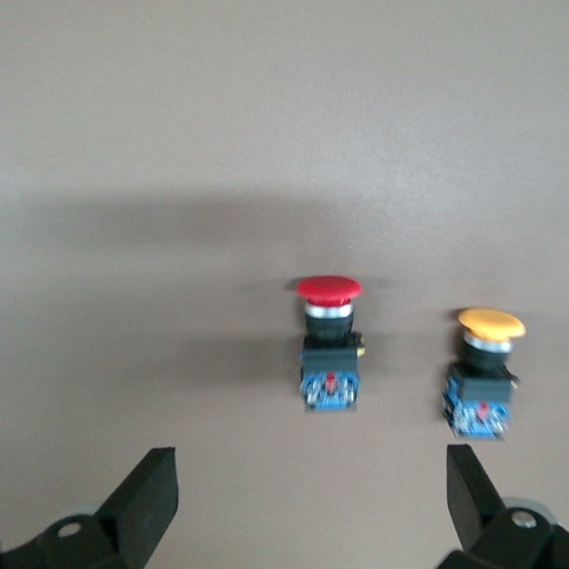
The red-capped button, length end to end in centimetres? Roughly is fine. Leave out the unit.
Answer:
4
